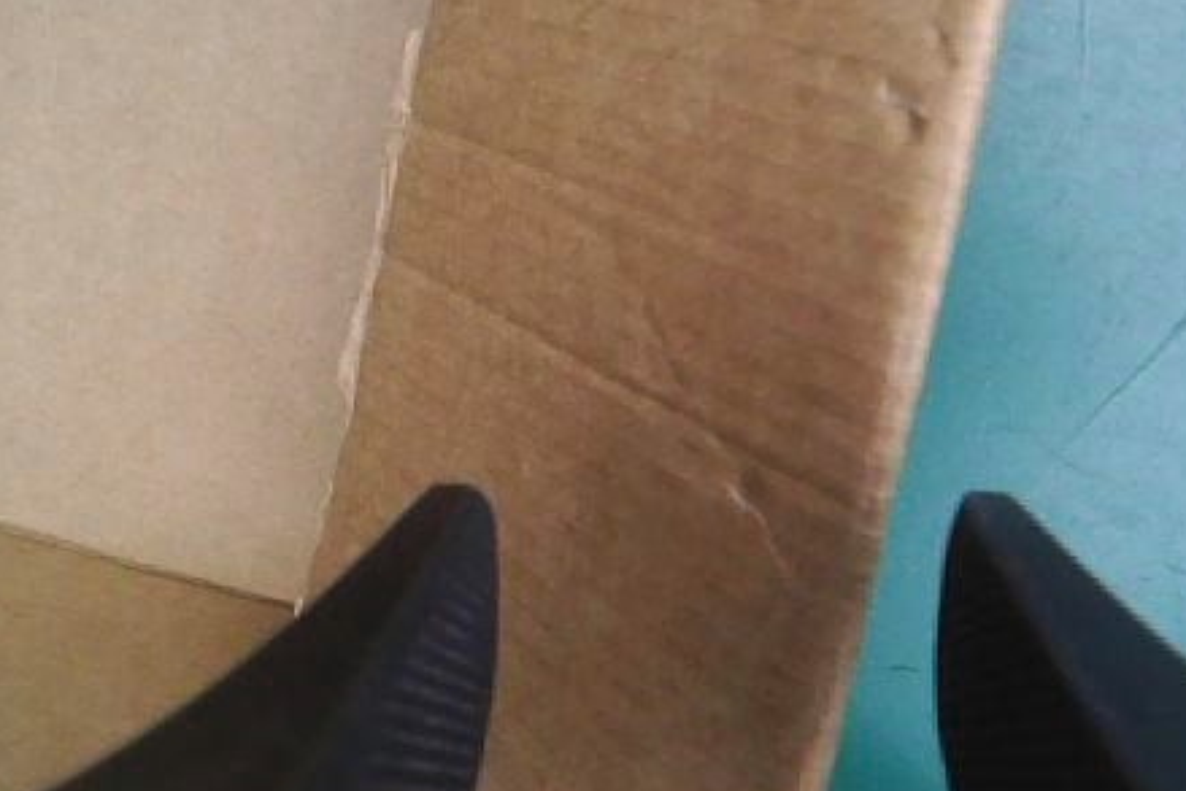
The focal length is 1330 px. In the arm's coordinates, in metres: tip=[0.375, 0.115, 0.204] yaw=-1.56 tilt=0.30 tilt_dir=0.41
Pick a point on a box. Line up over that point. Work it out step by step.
Box: pixel (185, 309)
Spot straight below the gripper: (730, 541)
Error right in the image ≈ -0.114 m
Error up in the image ≈ 0.005 m
Image right, in the arm's axes = (cos(yaw), sin(yaw)) = (cos(-1.56), sin(-1.56)) = (0.011, -1.000)
Image up, in the arm's axes = (-sin(yaw), cos(yaw)) = (1.000, 0.011)
Move = error right * image right + error up * image up = -0.114 * (0.011, -1.000) + 0.005 * (1.000, 0.011) = (0.004, 0.114) m
New position = tip + move = (0.375, 0.115) + (0.004, 0.114) = (0.379, 0.229) m
Length of the move = sqrt(0.004^2 + 0.114^2) = 0.114 m
Already lined up (within 0.02 m)? 0.114 >= 0.02, so no
